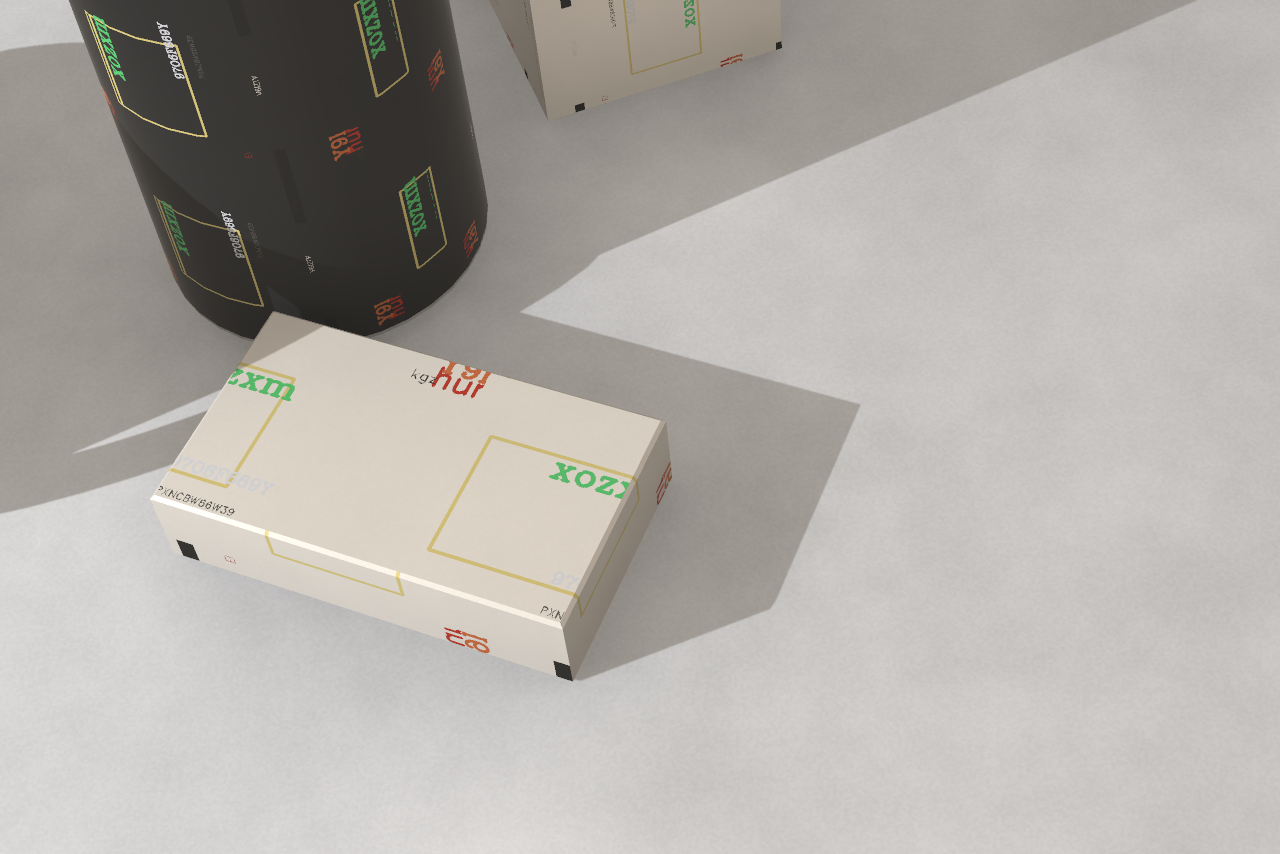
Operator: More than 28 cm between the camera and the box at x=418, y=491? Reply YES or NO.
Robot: YES
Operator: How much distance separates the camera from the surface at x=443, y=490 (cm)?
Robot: 41.8
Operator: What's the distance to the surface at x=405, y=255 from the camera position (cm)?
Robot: 45.3
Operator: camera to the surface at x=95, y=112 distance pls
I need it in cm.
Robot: 52.2
